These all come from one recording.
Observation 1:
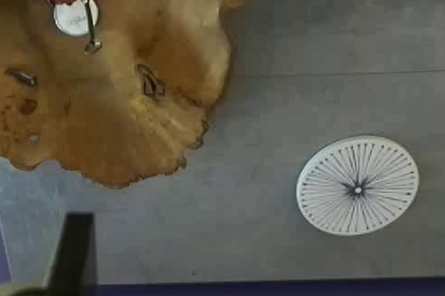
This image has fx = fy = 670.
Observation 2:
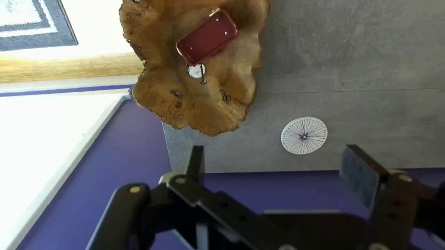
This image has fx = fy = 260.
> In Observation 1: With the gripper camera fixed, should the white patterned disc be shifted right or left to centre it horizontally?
left
